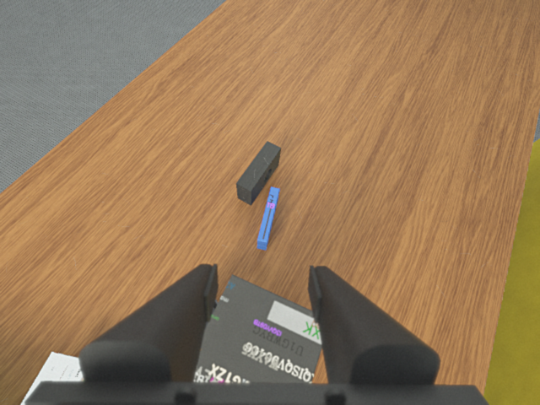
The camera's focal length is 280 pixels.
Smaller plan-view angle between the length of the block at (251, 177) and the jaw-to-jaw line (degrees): 61
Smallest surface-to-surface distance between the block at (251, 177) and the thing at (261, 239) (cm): 1.5
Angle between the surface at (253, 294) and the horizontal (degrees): 0
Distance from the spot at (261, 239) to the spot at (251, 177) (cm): 7.4
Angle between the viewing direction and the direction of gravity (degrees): 26
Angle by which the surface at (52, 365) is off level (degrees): 11
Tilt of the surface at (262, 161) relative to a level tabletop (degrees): 0
